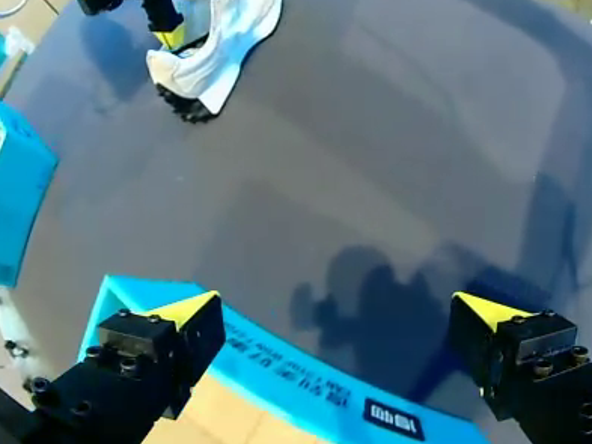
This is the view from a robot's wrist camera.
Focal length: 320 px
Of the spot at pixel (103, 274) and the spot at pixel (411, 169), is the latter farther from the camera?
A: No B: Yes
A
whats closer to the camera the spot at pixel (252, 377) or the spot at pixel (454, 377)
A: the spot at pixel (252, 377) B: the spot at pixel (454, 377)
A
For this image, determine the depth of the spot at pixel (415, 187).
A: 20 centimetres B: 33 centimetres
B
